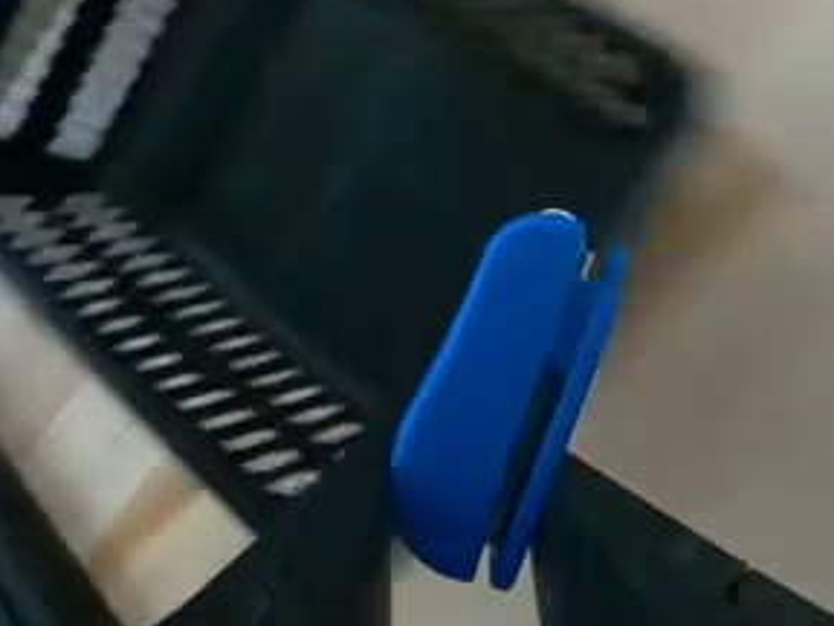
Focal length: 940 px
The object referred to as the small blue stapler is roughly 3.9 centimeters long.
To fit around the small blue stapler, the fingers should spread 1.6 centimeters.
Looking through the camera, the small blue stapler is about 9.5 centimeters away.
